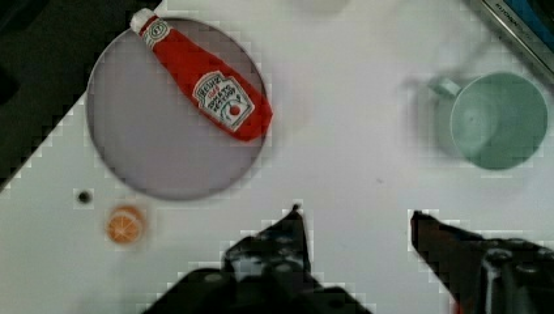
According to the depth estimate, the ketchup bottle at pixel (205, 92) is 53cm from the camera.
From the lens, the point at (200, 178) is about 62cm away.
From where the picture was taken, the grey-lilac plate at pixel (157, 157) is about 61cm away.
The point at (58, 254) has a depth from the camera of 63cm.
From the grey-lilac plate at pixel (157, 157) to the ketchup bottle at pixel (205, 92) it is 15cm.
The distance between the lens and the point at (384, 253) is 64cm.
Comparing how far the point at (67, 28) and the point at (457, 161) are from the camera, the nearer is the point at (457, 161).
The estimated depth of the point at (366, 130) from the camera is 64cm.
